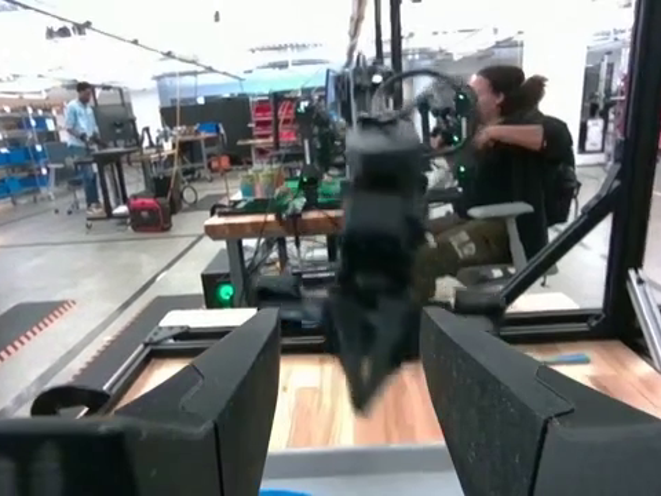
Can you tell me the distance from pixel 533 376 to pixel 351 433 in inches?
19.54

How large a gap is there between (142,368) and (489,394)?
70.9 cm

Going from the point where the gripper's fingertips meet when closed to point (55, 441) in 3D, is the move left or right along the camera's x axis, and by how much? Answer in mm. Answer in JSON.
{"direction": "left", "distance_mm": 28}

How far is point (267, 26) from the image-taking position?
5095mm

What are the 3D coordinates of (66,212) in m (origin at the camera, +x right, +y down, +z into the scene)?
(-3.449, -0.459, 5.681)

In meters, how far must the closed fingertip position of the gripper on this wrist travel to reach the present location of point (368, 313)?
0.220

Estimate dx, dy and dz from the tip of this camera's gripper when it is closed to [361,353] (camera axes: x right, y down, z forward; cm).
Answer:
(1.5, 5.2, 19.7)

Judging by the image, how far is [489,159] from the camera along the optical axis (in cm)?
196.6

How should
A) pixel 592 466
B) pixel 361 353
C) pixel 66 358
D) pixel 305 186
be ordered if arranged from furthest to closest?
pixel 66 358
pixel 305 186
pixel 361 353
pixel 592 466

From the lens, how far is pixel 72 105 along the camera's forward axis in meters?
4.973

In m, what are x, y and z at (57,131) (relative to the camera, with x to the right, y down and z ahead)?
(-3.212, -1.367, 5.099)

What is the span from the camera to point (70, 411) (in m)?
0.561

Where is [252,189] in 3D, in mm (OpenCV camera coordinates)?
(-359, -268, 2040)

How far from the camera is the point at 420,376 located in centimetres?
62.7

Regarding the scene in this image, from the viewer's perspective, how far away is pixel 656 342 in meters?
0.615

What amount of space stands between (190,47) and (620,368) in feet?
18.074

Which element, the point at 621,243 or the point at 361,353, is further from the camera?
the point at 621,243

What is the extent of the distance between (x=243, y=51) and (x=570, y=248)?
17.135ft

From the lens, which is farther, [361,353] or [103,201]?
[103,201]

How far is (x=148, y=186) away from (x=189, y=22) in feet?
6.386

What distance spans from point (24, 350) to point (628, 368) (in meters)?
2.959

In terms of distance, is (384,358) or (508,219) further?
(508,219)

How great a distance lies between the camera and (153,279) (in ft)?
11.848

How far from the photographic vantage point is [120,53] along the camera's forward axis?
16.554ft

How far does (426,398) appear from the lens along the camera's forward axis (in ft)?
1.897

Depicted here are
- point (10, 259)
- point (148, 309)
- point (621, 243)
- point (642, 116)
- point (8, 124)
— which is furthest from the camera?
point (8, 124)

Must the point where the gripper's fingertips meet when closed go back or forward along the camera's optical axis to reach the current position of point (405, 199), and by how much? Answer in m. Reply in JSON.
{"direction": "forward", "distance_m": 0.248}
